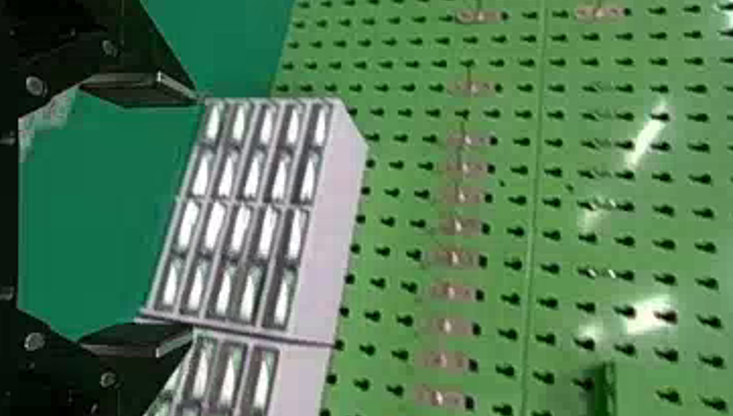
[request] Determine the distance from the surface at column 340, row 141 to the surface at column 350, row 329.
[reply] Approximately 284 mm.
[request] Determine the distance from the surface at column 636, row 94 to the surface at column 242, row 390.
[reply] Approximately 704 mm.
[request] Determine the distance from the surface at column 455, row 96 to the surface at column 356, row 317.
[reply] Approximately 405 mm.
[request] From this vantage point, how far off is the surface at column 356, row 317?
[reply] Approximately 669 mm.
